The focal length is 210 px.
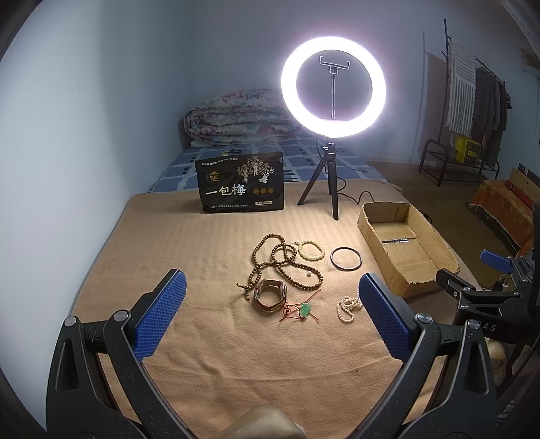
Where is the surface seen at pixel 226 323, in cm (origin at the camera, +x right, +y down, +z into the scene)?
(-7.3, 18.5, 31.0)

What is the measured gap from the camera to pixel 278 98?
1115 mm

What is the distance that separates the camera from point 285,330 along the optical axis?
29.8 cm

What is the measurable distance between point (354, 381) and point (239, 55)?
5.877ft

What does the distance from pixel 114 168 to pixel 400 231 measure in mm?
870

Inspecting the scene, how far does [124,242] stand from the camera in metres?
0.459

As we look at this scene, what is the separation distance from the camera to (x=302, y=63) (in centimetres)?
38.0

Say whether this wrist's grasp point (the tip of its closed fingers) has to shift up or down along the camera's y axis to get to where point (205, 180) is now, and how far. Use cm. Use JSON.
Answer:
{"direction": "up", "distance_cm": 12.4}

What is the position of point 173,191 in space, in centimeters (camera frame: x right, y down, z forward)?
(-34.5, -7.5, 68.2)

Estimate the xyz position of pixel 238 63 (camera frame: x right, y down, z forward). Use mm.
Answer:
(-240, -1126, 1264)

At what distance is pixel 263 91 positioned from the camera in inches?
44.64

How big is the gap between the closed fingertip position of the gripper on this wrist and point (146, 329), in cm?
8.4

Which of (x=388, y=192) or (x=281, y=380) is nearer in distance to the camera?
(x=281, y=380)

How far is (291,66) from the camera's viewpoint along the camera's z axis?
37.9cm

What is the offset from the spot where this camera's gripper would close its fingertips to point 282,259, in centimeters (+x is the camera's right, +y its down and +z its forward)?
(2.6, 6.4, 30.3)

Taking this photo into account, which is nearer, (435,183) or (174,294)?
(174,294)

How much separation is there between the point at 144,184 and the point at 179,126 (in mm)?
547

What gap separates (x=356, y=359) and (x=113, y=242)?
62.4 centimetres

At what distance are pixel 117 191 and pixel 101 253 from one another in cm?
22.3

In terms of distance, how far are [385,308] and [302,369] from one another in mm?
250

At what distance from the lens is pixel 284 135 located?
4.071 feet

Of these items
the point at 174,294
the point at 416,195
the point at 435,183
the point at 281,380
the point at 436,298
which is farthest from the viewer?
the point at 435,183

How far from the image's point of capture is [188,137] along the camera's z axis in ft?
4.118

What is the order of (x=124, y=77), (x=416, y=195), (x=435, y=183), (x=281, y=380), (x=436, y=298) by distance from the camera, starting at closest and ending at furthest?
(x=281, y=380)
(x=436, y=298)
(x=124, y=77)
(x=416, y=195)
(x=435, y=183)

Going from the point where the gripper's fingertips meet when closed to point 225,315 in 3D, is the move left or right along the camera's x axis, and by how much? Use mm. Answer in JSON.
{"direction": "left", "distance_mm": 77}

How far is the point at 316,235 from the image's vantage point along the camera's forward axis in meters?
0.496

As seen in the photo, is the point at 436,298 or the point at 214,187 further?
the point at 214,187
